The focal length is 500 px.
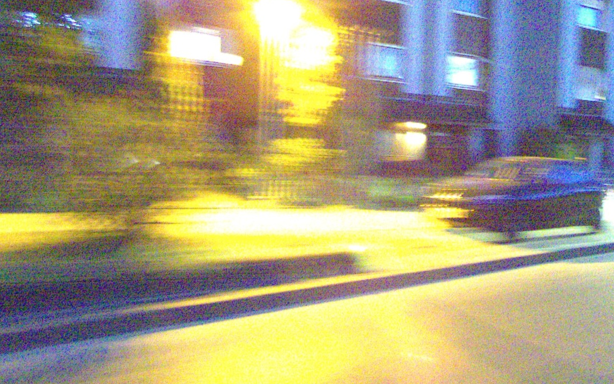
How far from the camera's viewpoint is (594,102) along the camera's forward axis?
61.0ft

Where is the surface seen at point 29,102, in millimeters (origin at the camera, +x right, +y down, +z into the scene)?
(-4946, -1547, 9265)

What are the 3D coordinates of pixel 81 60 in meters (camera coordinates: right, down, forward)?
(-4.15, -2.34, 9.46)

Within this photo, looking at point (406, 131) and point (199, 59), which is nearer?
point (199, 59)

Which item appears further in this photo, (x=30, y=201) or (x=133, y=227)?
(x=30, y=201)

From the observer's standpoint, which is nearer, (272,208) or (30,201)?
(30,201)

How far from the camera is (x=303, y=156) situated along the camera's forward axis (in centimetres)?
1260

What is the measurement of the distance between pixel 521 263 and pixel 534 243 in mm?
1264

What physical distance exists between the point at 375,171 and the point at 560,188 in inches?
193

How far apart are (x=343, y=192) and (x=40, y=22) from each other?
6785 mm

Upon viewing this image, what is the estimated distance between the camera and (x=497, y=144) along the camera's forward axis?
19.8 meters

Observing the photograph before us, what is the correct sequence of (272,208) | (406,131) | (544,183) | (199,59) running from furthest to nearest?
(406,131)
(199,59)
(272,208)
(544,183)

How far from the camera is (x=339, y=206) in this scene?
11510 mm

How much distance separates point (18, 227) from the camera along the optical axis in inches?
272

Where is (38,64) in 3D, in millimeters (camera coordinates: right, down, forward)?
(-4742, -2172, 9154)

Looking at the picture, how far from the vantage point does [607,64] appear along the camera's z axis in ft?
64.1

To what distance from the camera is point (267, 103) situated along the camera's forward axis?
44.7 feet

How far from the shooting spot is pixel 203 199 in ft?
20.2

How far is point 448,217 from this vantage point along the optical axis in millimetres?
8692

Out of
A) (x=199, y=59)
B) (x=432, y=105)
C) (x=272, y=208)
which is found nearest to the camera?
(x=272, y=208)

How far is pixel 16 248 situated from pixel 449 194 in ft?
21.3

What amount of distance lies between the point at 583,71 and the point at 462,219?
1369 centimetres

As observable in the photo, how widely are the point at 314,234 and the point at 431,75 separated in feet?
40.5
